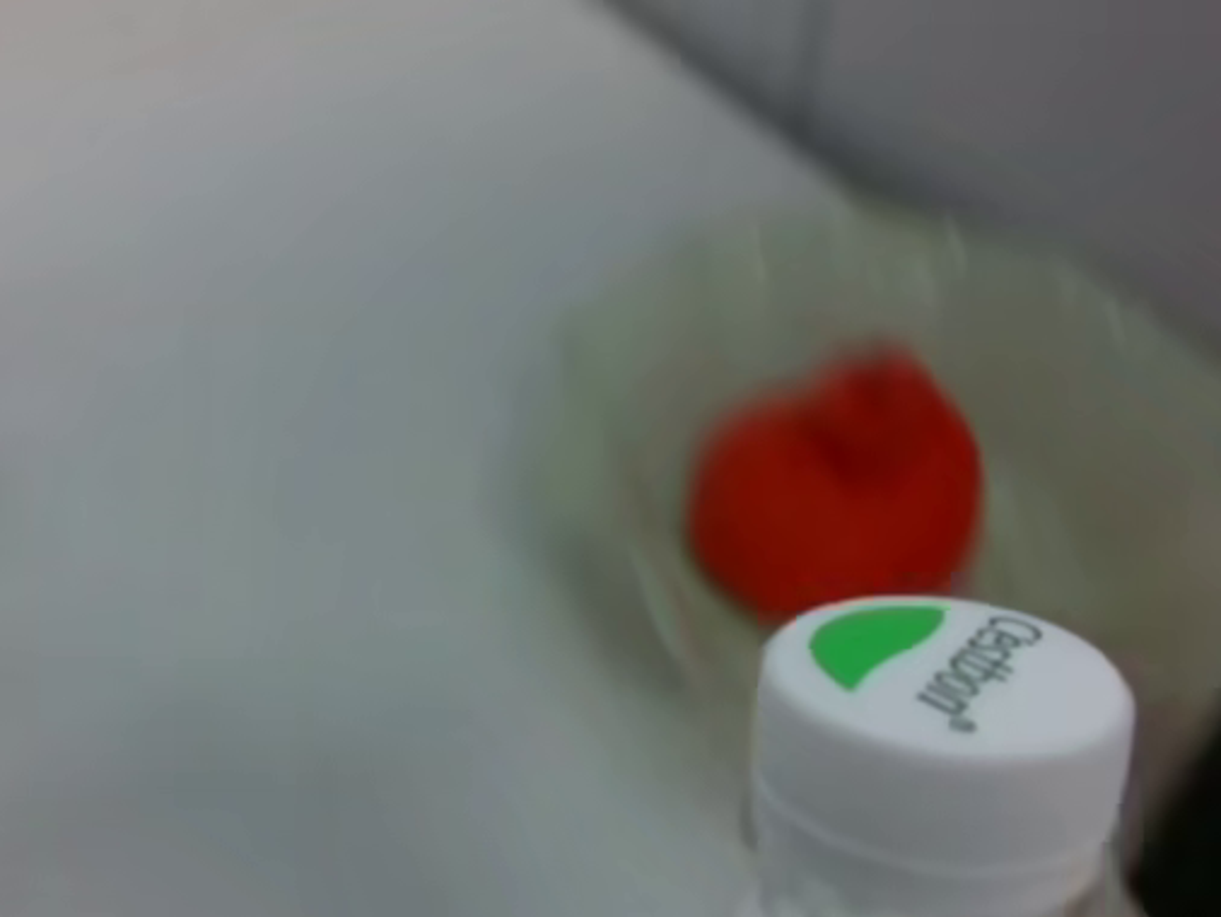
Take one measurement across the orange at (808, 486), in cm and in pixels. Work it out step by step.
True size ≈ 8.8 cm
Opposite edges: (684, 511), (977, 454)
Size in the image = sqrt((977 - 684)^2 + (511 - 454)^2) = 298 px
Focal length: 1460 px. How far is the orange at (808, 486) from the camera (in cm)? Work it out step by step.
Depth = focal length * true size / size in the image = 1460 * 8.8 / 298 = 43.1 cm
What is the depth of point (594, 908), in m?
0.38
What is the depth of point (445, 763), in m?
0.41
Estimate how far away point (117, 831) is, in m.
0.39
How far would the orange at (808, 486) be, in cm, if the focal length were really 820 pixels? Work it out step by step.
Depth = focal length * true size / size in the image = 820 * 8.8 / 298 = 24.2 cm
